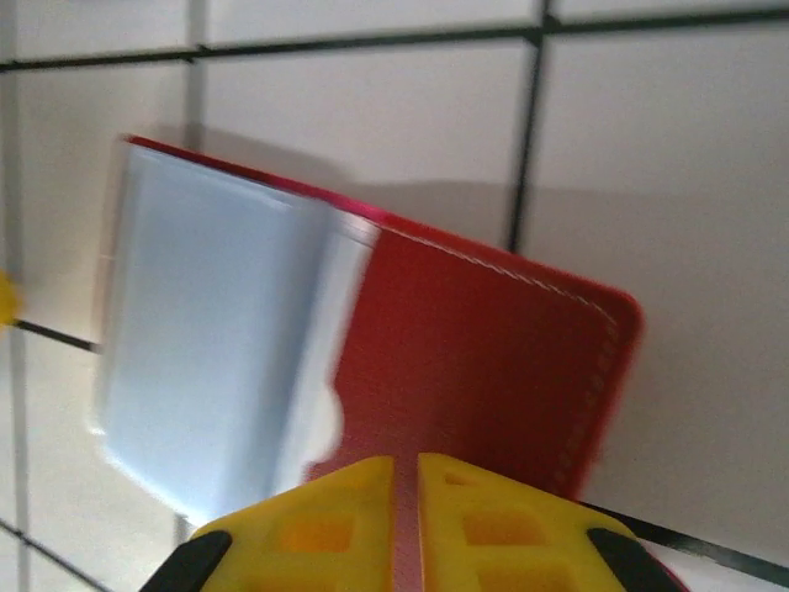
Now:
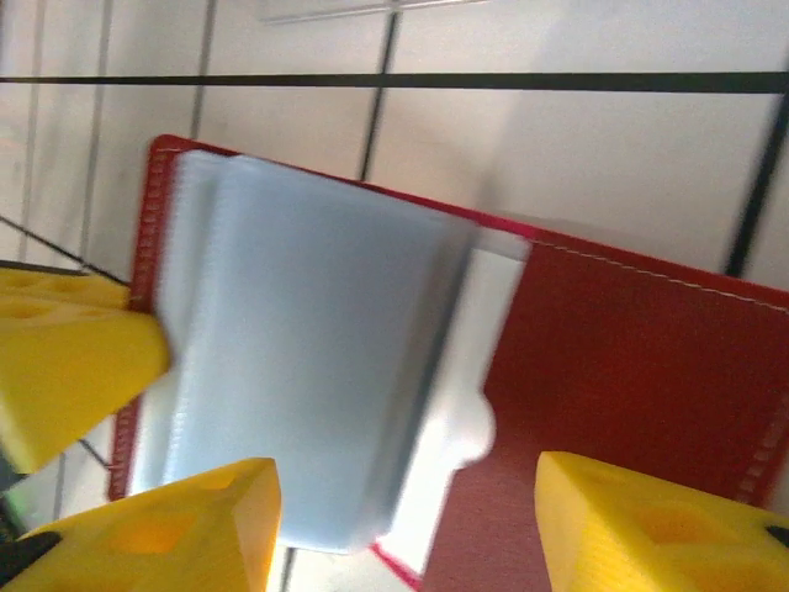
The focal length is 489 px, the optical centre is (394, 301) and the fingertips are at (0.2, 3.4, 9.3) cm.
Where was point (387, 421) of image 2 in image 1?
[260, 413]
